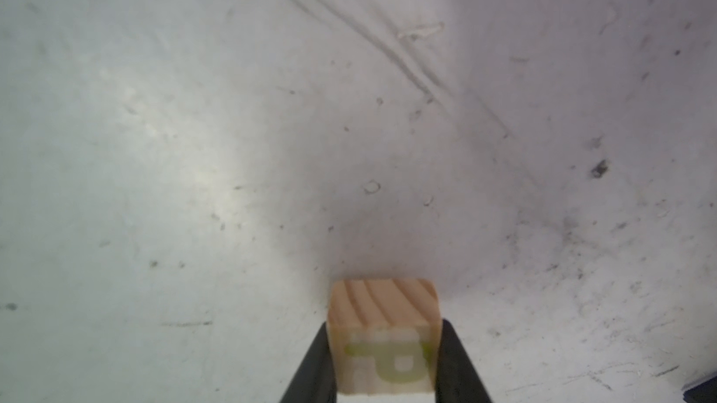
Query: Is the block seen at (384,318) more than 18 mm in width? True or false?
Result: True
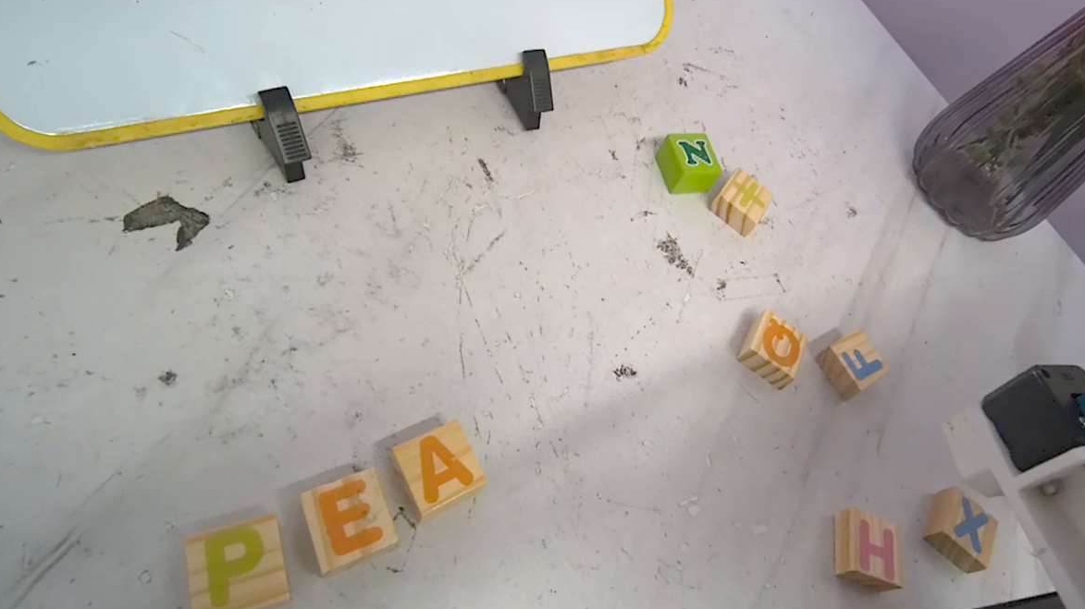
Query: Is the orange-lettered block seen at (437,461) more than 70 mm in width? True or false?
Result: False
